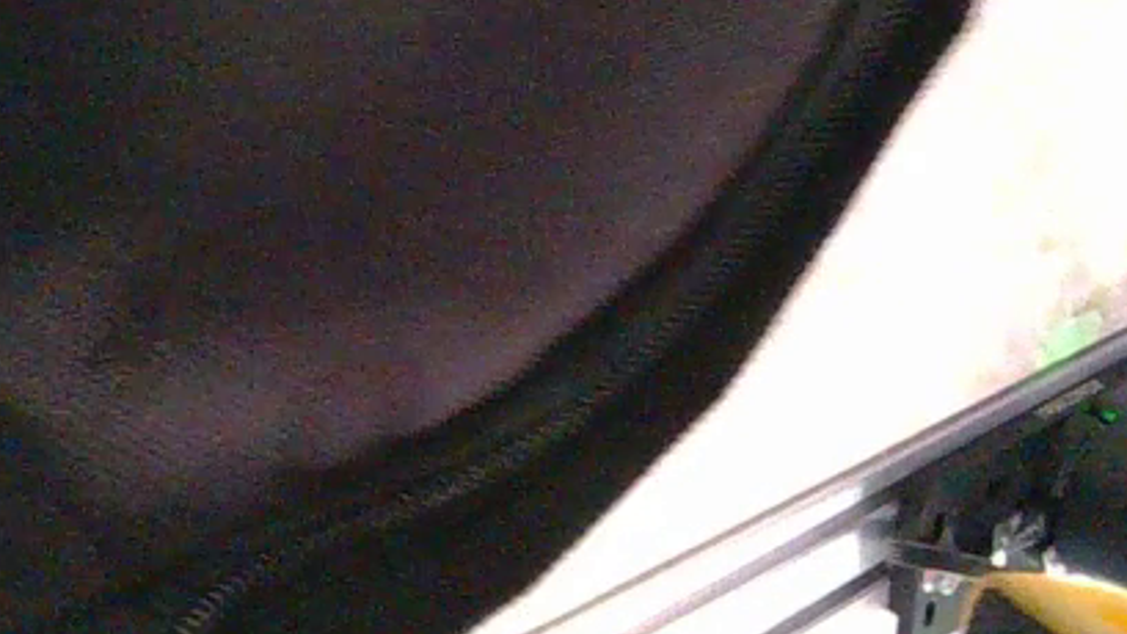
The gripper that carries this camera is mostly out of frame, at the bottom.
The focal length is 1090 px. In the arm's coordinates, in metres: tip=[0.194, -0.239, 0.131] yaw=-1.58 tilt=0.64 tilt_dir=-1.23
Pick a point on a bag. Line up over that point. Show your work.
Bag: at (235, 59)
Where the gripper would land: (49, 294)
Gap right in the picture ≈ 0.036 m
Gap up in the picture ≈ 0.038 m
Picture right, in the arm's axes = (cos(yaw), sin(yaw)) = (cos(-1.58), sin(-1.58)) = (-0.009, -1.000)
Picture up, in the arm's axes = (-sin(yaw), cos(yaw)) = (1.000, -0.009)
Move = gap right × picture right + gap up × picture up = 0.036 × (-0.009, -1.000) + 0.038 × (1.000, -0.009) = (0.038, -0.036) m
Target = tip + move = (0.194, -0.239) + (0.038, -0.036) = (0.232, -0.275) m
Distance to move = √(0.038² + (-0.036)²) = 0.052 m
Lined up before the move (within 0.02 m)? 0.052 ≥ 0.02, so no
